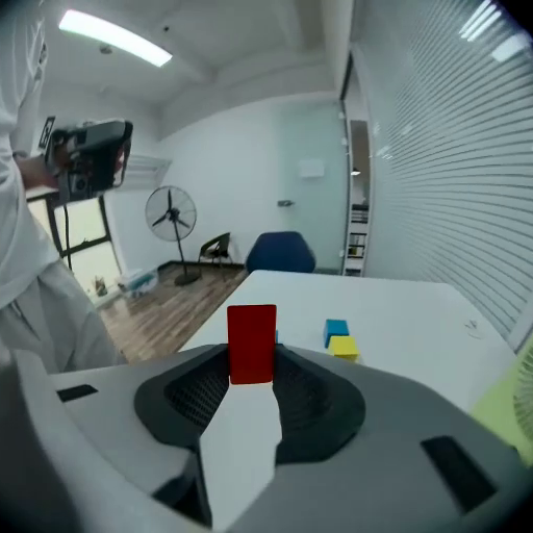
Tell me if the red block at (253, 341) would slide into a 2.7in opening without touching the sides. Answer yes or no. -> yes
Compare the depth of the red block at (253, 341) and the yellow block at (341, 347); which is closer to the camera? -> the red block
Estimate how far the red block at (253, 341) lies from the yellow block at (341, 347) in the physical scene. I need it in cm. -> 13.4cm
